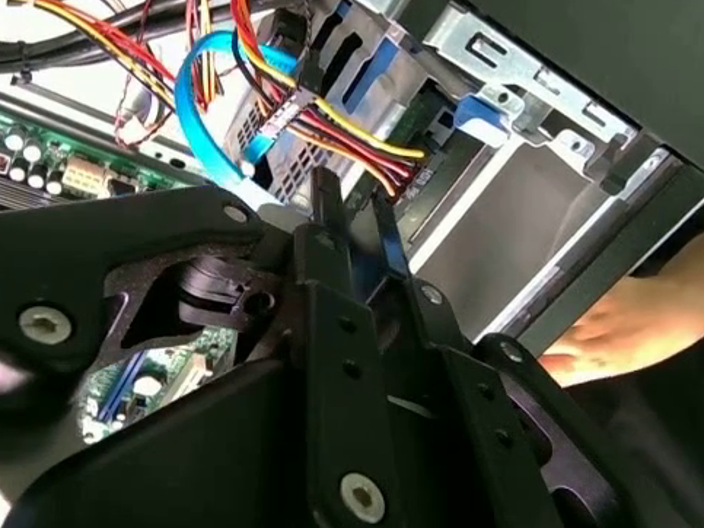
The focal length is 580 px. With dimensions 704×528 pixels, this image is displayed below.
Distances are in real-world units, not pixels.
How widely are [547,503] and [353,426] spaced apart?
0.03 m

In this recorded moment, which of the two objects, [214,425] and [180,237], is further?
[180,237]

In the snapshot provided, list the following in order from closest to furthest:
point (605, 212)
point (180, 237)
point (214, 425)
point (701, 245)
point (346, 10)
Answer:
point (214, 425)
point (180, 237)
point (605, 212)
point (346, 10)
point (701, 245)

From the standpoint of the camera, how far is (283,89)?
15.3 centimetres

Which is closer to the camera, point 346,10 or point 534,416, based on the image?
point 534,416

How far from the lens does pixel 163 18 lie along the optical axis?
21.7 centimetres

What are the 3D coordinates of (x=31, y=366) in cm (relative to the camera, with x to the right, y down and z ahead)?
(-3.6, 1.2, 6.2)

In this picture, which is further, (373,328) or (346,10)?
(346,10)

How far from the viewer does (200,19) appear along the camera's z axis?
214 mm

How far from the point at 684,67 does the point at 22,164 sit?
284 millimetres

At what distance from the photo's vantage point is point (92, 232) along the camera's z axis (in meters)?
0.09

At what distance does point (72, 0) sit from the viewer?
0.829 feet

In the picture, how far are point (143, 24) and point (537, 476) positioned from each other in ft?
0.69

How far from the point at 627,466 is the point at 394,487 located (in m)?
0.06

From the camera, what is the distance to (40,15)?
252 mm

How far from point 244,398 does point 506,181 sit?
21.7 cm

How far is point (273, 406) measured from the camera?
0.265 feet

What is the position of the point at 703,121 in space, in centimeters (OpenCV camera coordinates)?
(10.7, -4.4, 18.3)

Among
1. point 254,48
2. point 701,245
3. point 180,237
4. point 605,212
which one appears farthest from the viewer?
point 701,245

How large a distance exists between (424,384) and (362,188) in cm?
10.4

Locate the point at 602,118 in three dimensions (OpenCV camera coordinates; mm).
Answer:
(75, -43, 177)

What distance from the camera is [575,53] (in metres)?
0.16

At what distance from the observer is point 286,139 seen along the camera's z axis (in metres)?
0.24
